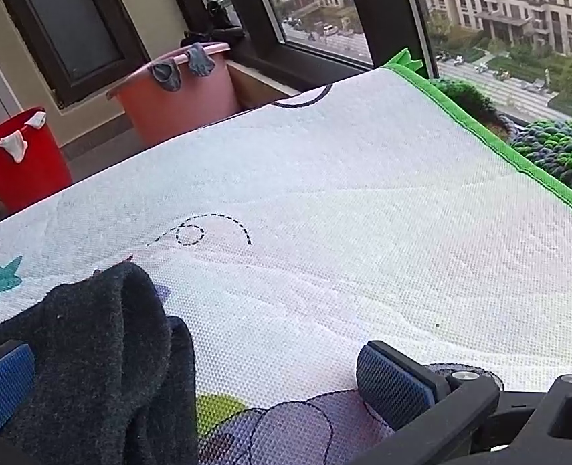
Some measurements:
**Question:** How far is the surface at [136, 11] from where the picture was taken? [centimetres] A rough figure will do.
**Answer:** 185cm

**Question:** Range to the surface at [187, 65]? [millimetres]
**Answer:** 1303mm

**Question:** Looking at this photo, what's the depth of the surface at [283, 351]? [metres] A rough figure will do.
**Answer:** 0.16m

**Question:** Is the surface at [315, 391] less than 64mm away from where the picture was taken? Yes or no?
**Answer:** no

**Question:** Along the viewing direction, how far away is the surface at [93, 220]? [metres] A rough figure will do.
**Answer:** 0.28m

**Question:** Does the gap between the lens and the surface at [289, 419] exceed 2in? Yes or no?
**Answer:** yes

